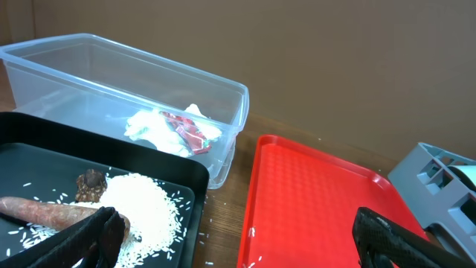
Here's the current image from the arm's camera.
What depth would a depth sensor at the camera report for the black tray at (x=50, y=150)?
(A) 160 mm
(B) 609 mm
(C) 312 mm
(C)
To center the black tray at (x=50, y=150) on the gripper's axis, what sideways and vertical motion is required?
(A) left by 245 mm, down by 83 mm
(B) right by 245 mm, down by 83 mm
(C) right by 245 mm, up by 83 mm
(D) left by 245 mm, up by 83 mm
(A)
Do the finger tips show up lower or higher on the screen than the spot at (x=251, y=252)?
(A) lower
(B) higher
(B)
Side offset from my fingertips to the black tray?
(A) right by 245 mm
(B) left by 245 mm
(B)
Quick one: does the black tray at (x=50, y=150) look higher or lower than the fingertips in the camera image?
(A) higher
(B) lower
(A)
